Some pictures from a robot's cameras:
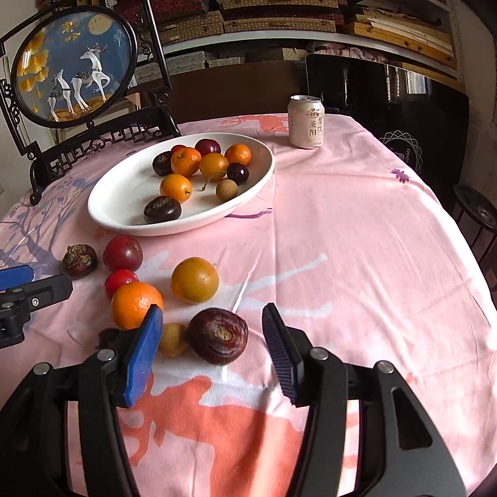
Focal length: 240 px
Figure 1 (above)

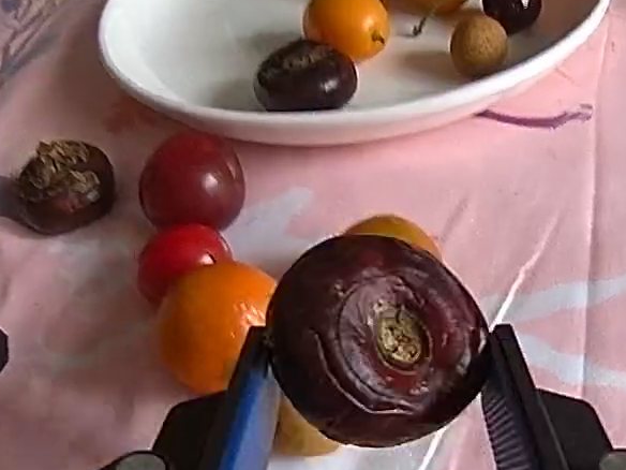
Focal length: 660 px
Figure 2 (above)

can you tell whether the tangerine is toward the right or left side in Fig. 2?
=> left
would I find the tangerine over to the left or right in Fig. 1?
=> left
